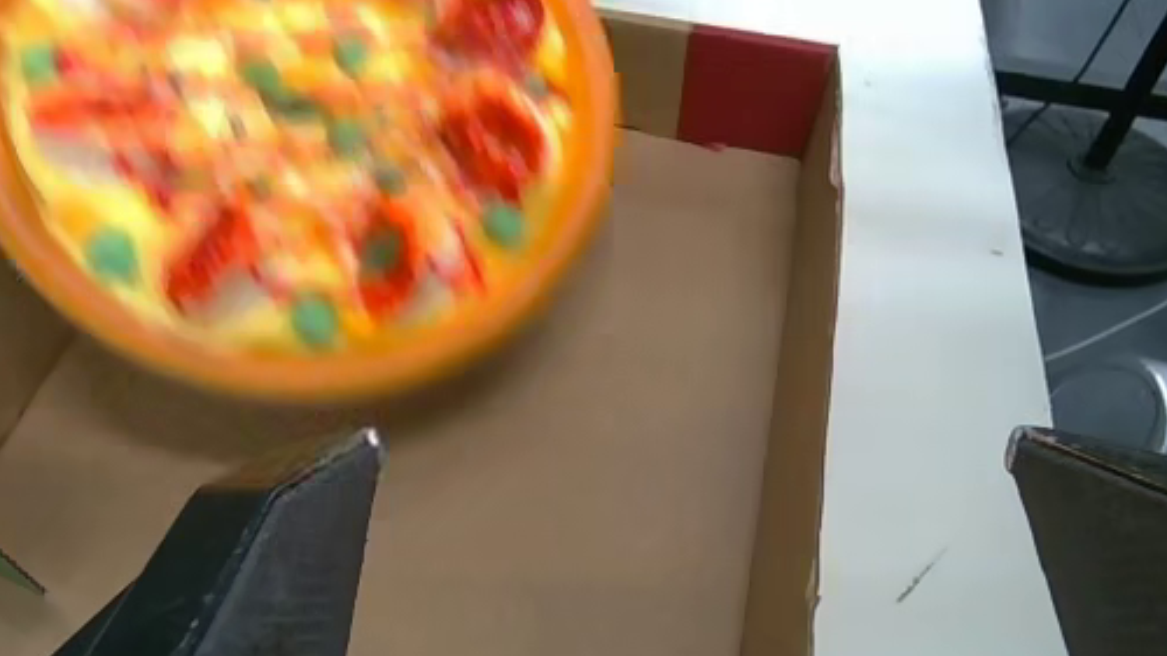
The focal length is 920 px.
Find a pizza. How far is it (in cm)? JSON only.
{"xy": [290, 120], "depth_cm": 23.9}
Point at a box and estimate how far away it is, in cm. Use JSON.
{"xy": [601, 505], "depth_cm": 24.2}
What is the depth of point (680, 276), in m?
0.29
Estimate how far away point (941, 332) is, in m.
0.29
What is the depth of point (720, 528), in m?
0.24
